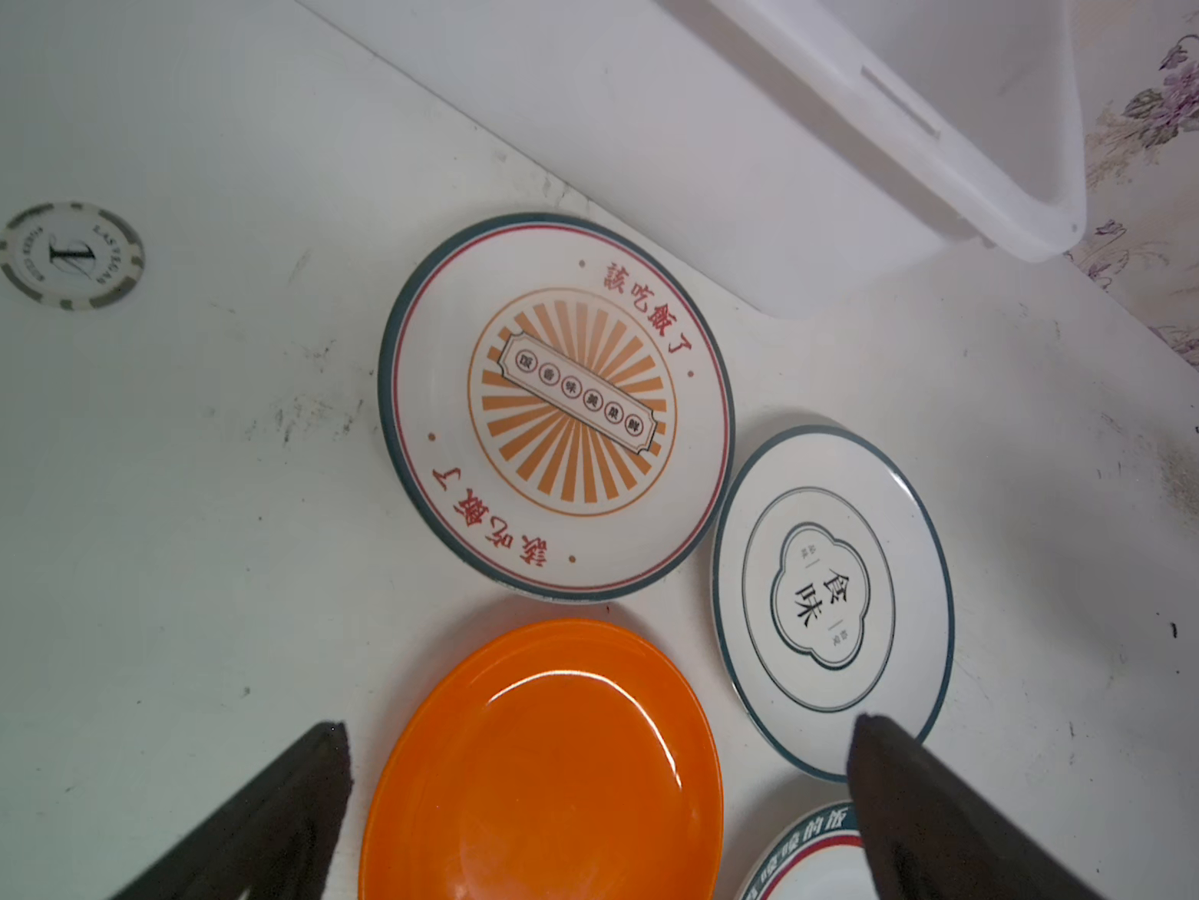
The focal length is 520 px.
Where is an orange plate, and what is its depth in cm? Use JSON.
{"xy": [543, 766], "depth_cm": 22.3}
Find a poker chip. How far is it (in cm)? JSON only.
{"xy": [71, 256], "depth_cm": 19.6}
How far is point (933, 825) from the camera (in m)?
0.07
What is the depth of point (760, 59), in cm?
17.7
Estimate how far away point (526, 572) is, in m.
0.23
